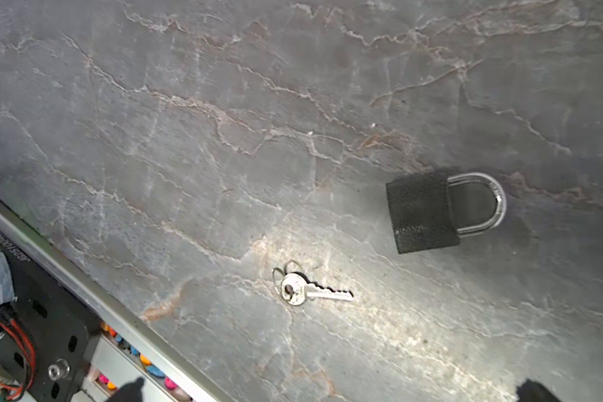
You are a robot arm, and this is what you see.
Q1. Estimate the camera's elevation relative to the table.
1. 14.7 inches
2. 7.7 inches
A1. 2.

